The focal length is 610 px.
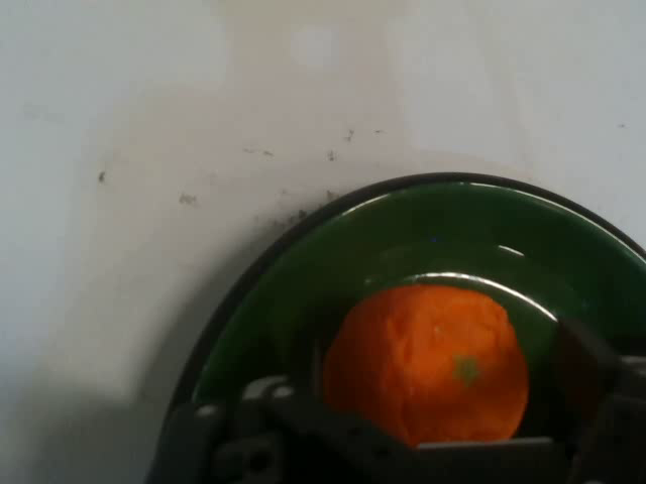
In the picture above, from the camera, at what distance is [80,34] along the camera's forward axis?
0.730 ft

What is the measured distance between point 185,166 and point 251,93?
0.04 m

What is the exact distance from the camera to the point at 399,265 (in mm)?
231

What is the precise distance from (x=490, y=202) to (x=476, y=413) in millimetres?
87

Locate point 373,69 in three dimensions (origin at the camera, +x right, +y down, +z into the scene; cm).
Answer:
(2.2, -7.4, 26.2)

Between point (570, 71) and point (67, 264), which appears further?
point (570, 71)

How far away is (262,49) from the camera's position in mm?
247

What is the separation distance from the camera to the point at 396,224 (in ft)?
0.73

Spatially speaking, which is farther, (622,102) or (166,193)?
(622,102)

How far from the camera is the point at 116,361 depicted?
19.6 centimetres

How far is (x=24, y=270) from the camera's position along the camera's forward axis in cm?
19.4

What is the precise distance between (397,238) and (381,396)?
7.5 cm

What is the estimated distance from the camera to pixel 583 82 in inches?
11.92

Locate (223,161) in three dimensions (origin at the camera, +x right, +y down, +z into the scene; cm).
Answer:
(-3.7, -3.0, 22.7)

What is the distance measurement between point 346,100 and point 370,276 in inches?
3.04

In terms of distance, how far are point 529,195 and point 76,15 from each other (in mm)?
179

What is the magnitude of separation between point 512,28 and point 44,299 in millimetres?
239

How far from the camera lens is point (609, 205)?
0.28 metres

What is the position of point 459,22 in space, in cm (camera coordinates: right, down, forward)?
(6.3, -10.2, 28.6)

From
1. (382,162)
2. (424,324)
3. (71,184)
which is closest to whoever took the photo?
(424,324)

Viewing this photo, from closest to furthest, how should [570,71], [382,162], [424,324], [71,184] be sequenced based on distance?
[424,324] < [71,184] < [382,162] < [570,71]

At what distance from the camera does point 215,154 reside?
0.23 meters

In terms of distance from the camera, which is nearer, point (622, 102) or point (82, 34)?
point (82, 34)
